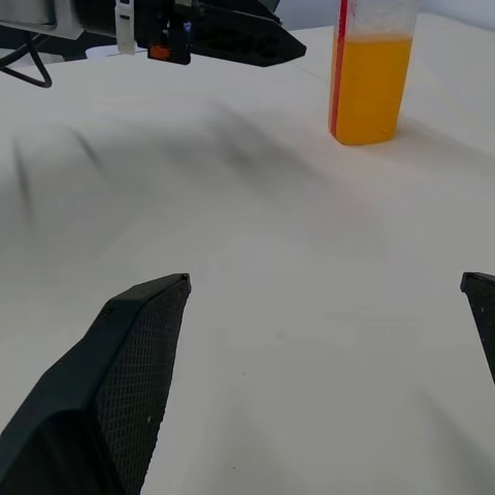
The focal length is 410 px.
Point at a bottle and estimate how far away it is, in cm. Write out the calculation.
Location: (371, 68)
Opposite edges: (332, 67), (407, 75)
Span in pixels = sqrt((407 - 332)^2 + (75 - 67)^2) = 75 px
Real span: about 6.2 cm
Depth = focal length * real span / span in pixels = 410 * 6.2 / 75 = 33.9 cm
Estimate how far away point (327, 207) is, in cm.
28.1
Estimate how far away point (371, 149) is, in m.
0.345
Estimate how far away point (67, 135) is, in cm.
36.9
